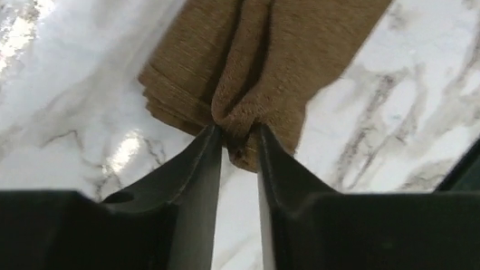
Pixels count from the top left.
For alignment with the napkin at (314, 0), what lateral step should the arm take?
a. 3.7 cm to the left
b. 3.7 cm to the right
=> b
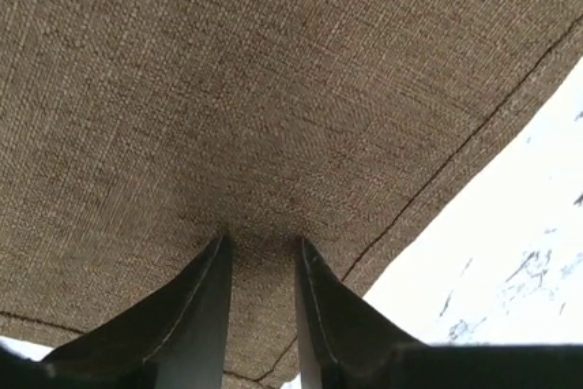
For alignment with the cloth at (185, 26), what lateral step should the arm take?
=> 1.4 cm to the left
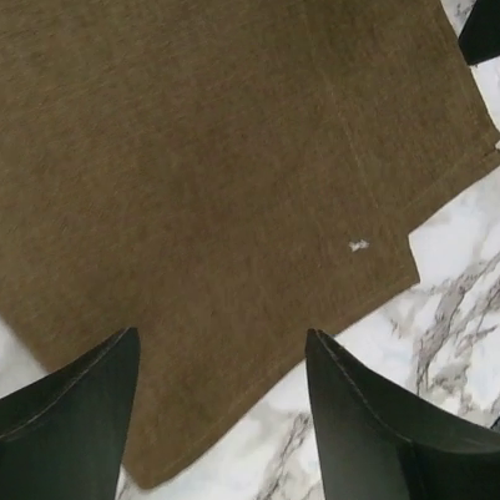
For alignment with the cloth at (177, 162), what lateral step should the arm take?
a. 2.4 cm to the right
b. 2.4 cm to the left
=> b
